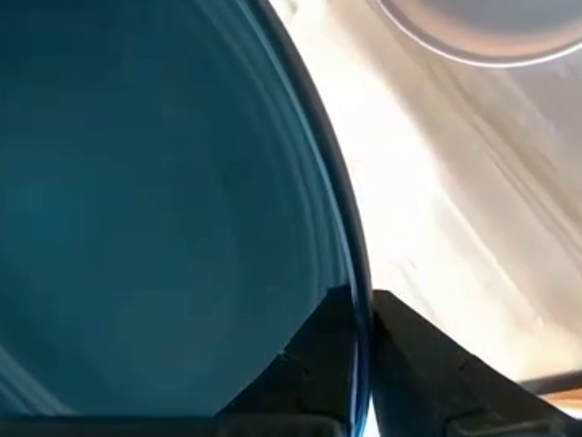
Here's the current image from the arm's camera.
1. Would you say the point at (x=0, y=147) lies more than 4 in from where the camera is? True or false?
true
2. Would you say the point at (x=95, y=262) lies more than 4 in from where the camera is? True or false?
true
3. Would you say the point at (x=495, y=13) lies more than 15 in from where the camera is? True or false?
false
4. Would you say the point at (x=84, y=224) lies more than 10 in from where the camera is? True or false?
false
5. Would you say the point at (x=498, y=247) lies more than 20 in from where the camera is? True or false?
false
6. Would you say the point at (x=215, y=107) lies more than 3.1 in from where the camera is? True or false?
true
